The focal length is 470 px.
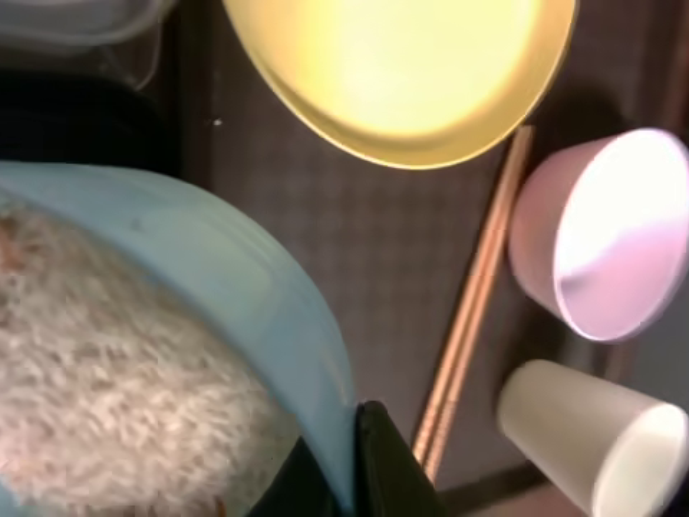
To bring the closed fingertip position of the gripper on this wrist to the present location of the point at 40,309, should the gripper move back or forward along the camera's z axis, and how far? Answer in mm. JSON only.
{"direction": "forward", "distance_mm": 27}

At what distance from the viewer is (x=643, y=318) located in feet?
0.917

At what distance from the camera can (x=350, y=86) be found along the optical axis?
21.5cm

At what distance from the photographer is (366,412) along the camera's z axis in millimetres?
83

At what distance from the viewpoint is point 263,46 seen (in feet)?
0.619

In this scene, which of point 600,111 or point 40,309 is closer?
point 40,309

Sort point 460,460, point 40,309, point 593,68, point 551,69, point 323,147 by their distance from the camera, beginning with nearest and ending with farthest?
point 40,309, point 323,147, point 551,69, point 593,68, point 460,460

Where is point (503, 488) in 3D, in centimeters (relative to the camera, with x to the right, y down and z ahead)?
(11.4, 16.6, 33.3)

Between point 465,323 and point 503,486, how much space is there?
0.141 m

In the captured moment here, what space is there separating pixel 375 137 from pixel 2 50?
147 mm

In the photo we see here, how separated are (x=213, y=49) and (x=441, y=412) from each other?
0.234 meters

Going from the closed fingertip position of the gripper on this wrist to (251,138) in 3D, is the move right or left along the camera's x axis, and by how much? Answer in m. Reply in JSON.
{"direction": "left", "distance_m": 0.039}

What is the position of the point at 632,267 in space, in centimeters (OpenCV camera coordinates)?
(18.5, 0.6, 29.8)

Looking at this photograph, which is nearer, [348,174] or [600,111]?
[348,174]

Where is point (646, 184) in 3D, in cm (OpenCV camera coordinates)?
(18.3, -4.5, 28.0)

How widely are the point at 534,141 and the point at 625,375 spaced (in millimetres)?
221

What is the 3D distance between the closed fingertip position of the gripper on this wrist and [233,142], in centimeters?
14.0

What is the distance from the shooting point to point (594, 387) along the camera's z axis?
0.266m

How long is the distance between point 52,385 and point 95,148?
93mm

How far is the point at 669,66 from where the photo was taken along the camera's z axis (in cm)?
31.3

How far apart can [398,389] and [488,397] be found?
75mm

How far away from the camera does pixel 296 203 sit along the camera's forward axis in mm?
217

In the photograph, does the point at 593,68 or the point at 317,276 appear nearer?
the point at 317,276

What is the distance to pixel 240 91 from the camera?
7.67 inches

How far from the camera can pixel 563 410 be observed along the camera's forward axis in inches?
10.35

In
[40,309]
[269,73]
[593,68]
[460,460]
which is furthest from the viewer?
[460,460]

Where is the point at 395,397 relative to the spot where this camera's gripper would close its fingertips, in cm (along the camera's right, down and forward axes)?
(3.0, 4.6, 17.4)
